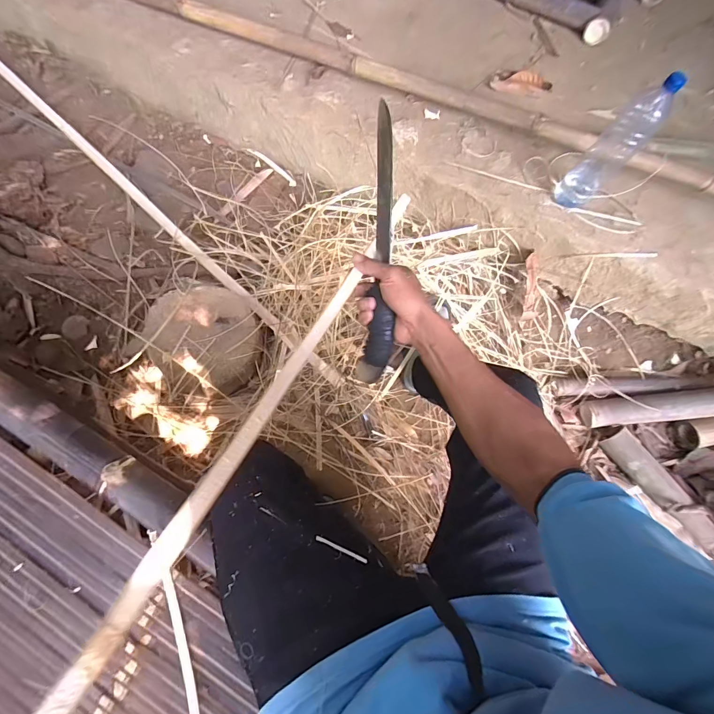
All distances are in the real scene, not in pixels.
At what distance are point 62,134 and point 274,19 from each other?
0.74 m

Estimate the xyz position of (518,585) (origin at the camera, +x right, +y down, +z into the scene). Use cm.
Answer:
(19.8, 28.0, 44.9)

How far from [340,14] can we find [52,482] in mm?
1458

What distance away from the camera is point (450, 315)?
3.379 feet

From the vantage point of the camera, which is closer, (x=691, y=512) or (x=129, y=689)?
(x=129, y=689)

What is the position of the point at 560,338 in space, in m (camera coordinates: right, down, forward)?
(0.604, -0.054, 1.085)

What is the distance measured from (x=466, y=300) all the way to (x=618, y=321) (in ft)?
1.48

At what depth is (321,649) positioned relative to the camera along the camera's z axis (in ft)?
1.38

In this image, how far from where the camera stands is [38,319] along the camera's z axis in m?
0.98

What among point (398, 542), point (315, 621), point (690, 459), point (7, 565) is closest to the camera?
point (315, 621)

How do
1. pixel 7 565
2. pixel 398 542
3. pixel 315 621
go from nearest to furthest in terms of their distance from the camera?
pixel 315 621 < pixel 7 565 < pixel 398 542

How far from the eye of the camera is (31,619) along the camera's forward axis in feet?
1.59

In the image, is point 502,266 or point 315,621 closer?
point 315,621

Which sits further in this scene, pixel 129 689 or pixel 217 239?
pixel 217 239

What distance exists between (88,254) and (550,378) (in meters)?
1.34

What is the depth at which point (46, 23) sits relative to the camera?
3.762ft

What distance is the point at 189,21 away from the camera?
105.8 cm

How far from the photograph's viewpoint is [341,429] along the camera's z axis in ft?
3.13

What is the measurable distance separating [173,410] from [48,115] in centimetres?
96.8

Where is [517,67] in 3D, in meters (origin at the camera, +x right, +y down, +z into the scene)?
(0.480, -0.867, 1.097)

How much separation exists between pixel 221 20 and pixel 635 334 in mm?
1510

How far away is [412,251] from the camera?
3.358 feet

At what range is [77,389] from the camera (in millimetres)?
934
